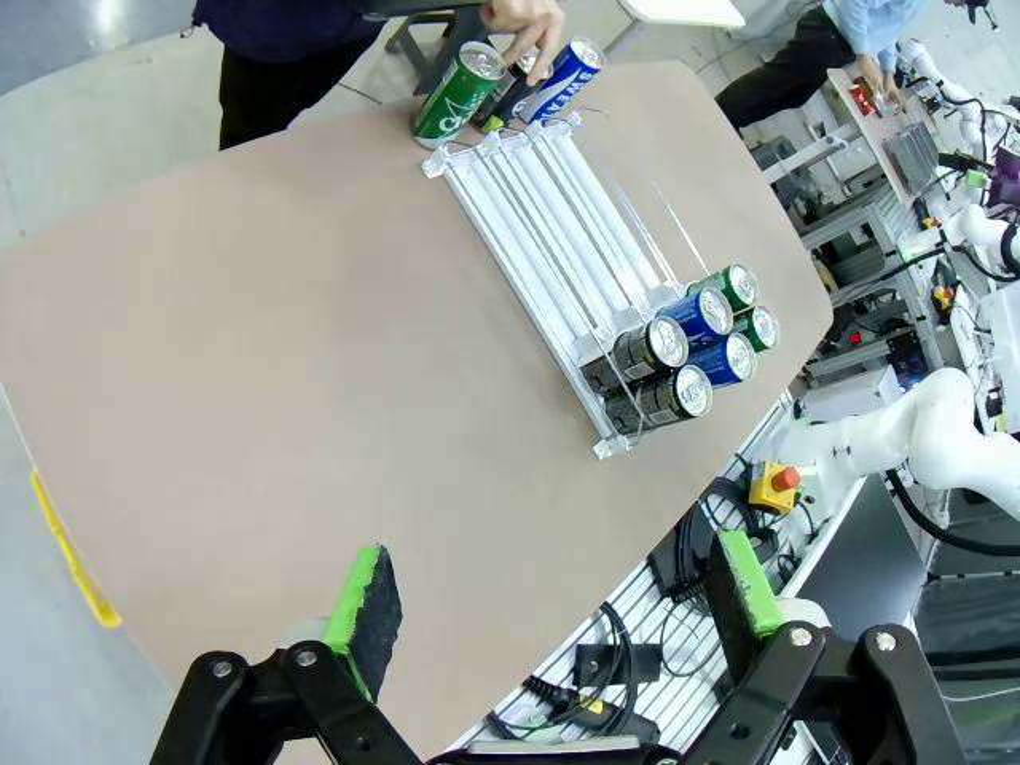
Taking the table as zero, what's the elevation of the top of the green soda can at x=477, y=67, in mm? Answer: 132
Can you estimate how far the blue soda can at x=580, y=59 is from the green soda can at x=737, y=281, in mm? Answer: 313
